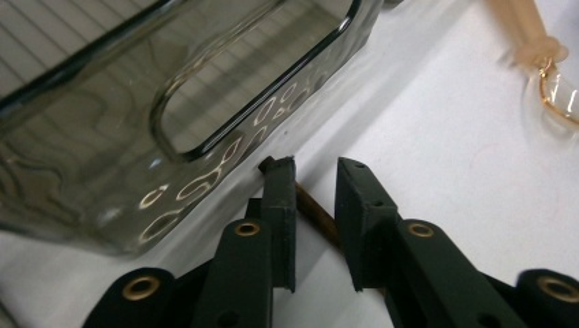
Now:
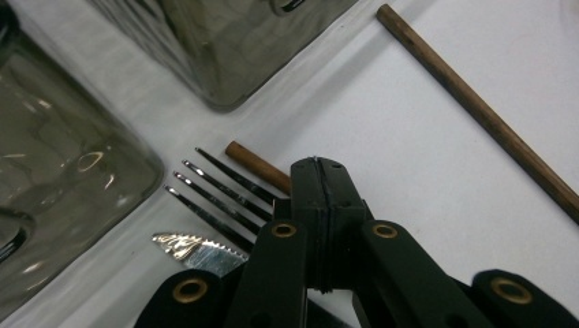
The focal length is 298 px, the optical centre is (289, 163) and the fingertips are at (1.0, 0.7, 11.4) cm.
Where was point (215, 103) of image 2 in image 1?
[113, 253]
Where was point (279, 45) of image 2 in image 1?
[196, 177]
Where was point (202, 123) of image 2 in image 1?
[100, 274]
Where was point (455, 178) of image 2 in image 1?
out of view
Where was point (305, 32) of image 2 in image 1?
[236, 153]
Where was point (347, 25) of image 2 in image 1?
[292, 130]
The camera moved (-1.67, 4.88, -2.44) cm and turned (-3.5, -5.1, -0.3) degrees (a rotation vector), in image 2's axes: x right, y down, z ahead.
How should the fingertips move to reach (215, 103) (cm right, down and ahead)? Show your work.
Match in image 1: (113, 253)
Lens distortion: small
Without the rotation = (113, 253) rotated by (3.5, 5.1, 0.3) degrees = (149, 229)
Shift in y = 229 - 103 = 126 px
Pixels from centre = 229 - 163 = 66 px
Depth = (focal length × move down - pixels from centre × move ahead) / shift = (298 × 4.88 - 66 × (-2.44)) / 126 = (1454.24 - (-161.04)) / 126 = 1615.28 / 126 = 12.8 cm
Right of the camera = (x - centre x) × depth / focal length = (215 - 289) × 12.8 / 298 = -3.2 cm
Down from the camera = (y - centre y) × depth / focal length = (103 - 163) × 12.8 / 298 = -2.6 cm
From the fingertips = (right, down, depth) - fingertips = (-3.2, -2.6, 12.8) - (1.0, 0.7, 11.4) = (-4.2, -3.3, 1.4) cm
Would the fingertips close on that exact spot? no
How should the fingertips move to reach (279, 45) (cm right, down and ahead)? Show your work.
Match in image 1: (196, 177)
Lens distortion: small
Without the rotation = (196, 177) rotated by (3.5, 5.1, 0.3) degrees = (224, 158)
Shift in y = 158 - 45 = 113 px
Pixels from centre = 158 - 163 = -5 px
Depth = (focal length × move down - pixels from centre × move ahead) / shift = (298 × 4.88 - (-5) × (-2.44)) / 113 = (1454.24 - 12.2) / 113 = 1442.04 / 113 = 12.8 cm
Right of the camera = (x - centre x) × depth / focal length = (279 - 289) × 12.8 / 298 = -0.4 cm
Down from the camera = (y - centre y) × depth / focal length = (45 - 163) × 12.8 / 298 = -5.1 cm
From the fingertips = (right, down, depth) - fingertips = (-0.4, -5.1, 12.8) - (1.0, 0.7, 11.4) = (-1.4, -5.8, 1.4) cm
Would the fingertips close on that exact spot? no
